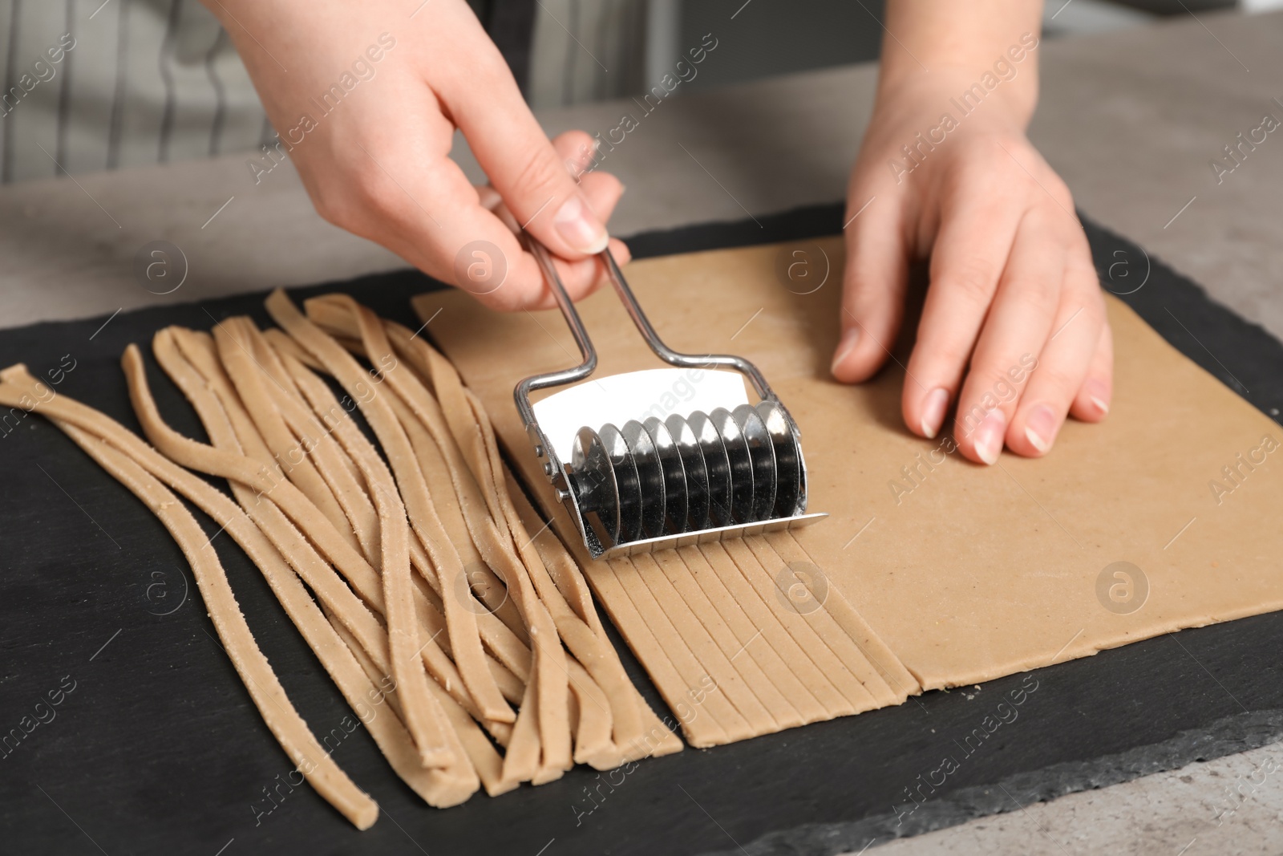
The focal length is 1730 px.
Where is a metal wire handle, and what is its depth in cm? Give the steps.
Pixel: (588, 342)
Edge pixels: (568, 325), (780, 402)
Span in the image = sqrt((780 - 568)**2 + (402 - 325)**2) = 226 px
Actual span ~ 6.5 cm
Depth = focal length * actual span / span in the image = 1730 * 6.5 / 226 = 49.8 cm
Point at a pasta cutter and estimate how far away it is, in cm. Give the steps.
Pixel: (662, 443)
Edge pixels: (532, 376), (811, 522)
Span in the image = sqrt((811 - 532)**2 + (522 - 376)**2) = 315 px
Actual span ~ 8.5 cm
Depth = focal length * actual span / span in the image = 1730 * 8.5 / 315 = 46.7 cm
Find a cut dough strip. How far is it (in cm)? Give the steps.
Pixel: (398, 517)
Edge pixels: (279, 290), (487, 718)
Span in the image = sqrt((487 - 279)**2 + (718 - 290)**2) = 476 px
Actual span ~ 13.0 cm
Depth = focal length * actual span / span in the image = 1730 * 13.0 / 476 = 47.2 cm
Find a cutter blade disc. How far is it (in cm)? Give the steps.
Pixel: (624, 483)
Edge pixels: (613, 425), (634, 541)
Span in the image = sqrt((634 - 613)**2 + (541 - 425)**2) = 118 px
Actual span ~ 3.1 cm
Depth = focal length * actual span / span in the image = 1730 * 3.1 / 118 = 45.4 cm
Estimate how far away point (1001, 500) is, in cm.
49.8
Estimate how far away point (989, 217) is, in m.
0.549
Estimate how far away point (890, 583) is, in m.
0.466
